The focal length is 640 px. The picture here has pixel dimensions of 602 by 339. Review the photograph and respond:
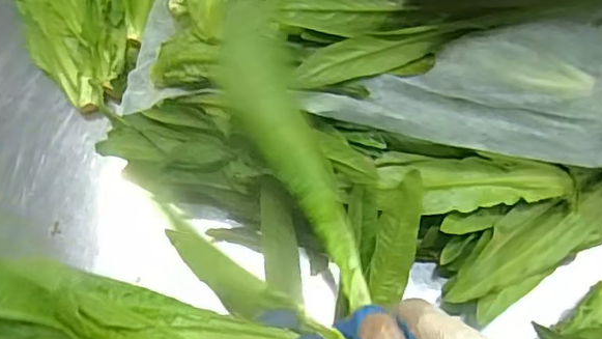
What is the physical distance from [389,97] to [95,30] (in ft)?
0.946

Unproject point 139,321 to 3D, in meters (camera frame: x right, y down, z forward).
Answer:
(-0.074, 0.070, 0.295)

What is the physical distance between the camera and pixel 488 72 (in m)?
0.415

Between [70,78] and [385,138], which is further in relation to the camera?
[70,78]

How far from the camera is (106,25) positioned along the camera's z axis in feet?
1.852

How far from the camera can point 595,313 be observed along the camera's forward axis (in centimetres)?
48.1

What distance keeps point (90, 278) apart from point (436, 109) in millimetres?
243

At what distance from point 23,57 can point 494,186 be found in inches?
17.33

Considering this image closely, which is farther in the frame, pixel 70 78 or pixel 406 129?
pixel 70 78

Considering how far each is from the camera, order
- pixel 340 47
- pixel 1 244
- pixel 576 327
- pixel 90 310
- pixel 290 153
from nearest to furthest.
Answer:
pixel 90 310
pixel 290 153
pixel 340 47
pixel 576 327
pixel 1 244

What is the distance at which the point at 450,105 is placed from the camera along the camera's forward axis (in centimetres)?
42.5

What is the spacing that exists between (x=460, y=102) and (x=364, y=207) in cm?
9.6

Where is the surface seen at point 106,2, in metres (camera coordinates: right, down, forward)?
(-0.174, -0.149, 0.568)

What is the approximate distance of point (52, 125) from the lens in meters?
0.572

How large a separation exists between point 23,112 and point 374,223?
13.50 inches

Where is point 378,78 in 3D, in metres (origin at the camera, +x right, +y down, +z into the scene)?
(0.050, -0.059, 0.415)

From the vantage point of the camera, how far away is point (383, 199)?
1.450 feet

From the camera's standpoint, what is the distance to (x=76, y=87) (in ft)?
1.847

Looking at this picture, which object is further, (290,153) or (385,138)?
(385,138)

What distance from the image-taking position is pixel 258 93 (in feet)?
1.209

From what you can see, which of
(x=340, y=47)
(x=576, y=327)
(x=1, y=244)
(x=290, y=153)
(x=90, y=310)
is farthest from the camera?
(x=1, y=244)

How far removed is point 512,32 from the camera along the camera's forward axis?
0.413 m

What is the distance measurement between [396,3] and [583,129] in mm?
154
